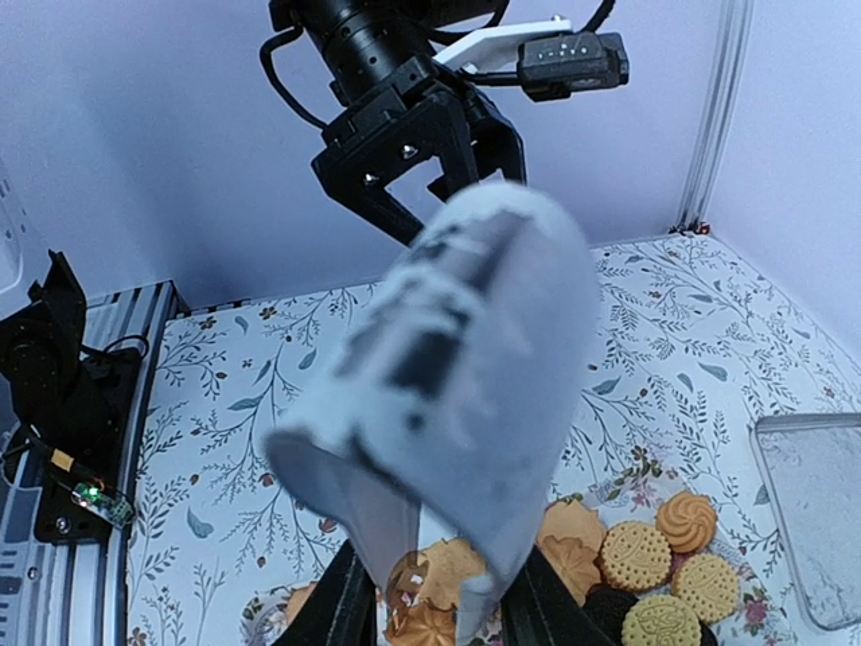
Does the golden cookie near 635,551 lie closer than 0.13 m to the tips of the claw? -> no
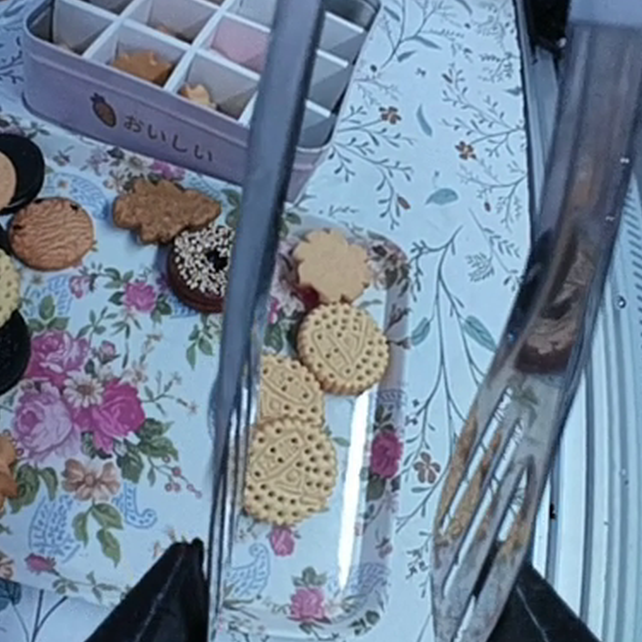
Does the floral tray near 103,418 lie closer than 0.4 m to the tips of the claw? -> yes
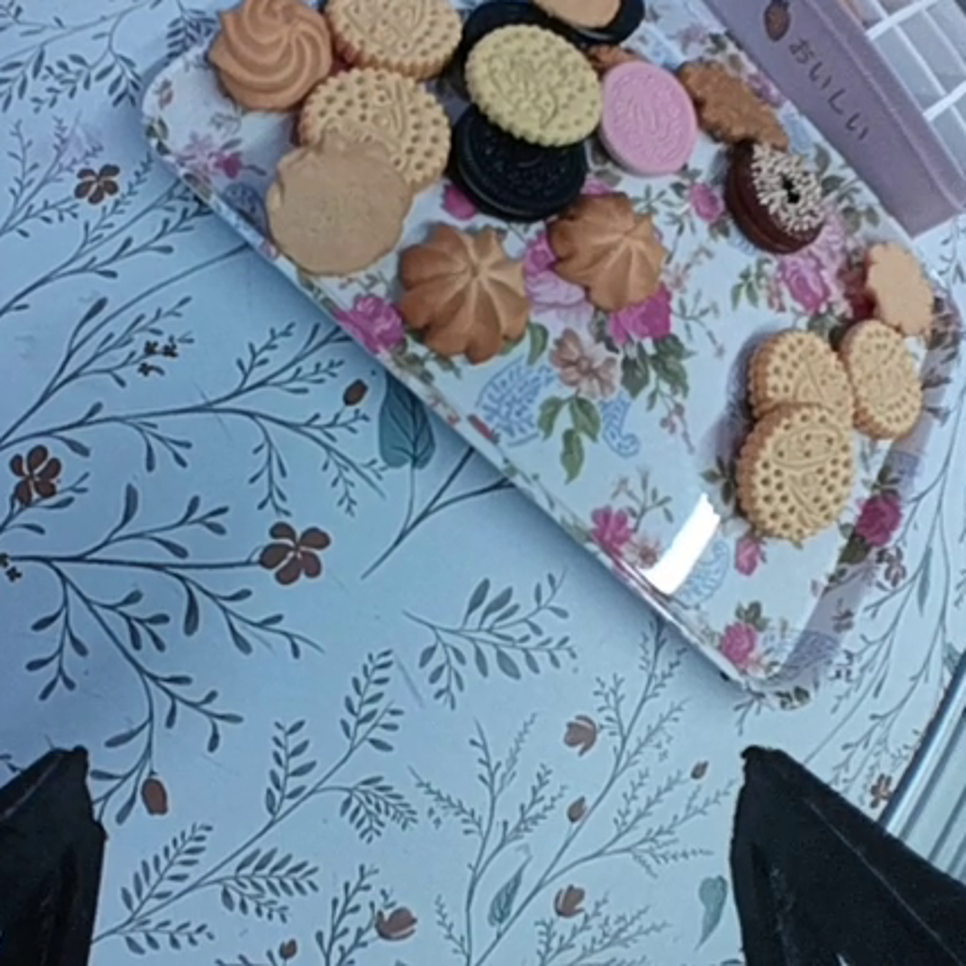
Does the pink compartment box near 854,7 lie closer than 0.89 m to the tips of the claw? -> yes
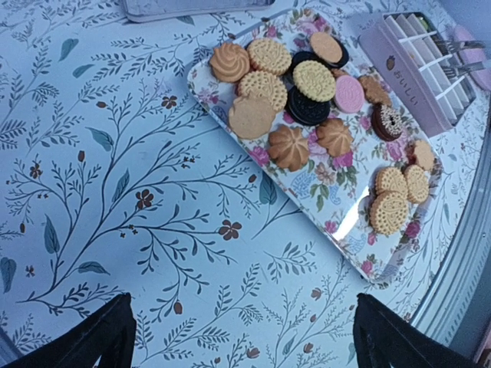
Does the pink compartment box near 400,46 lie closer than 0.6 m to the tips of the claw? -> yes
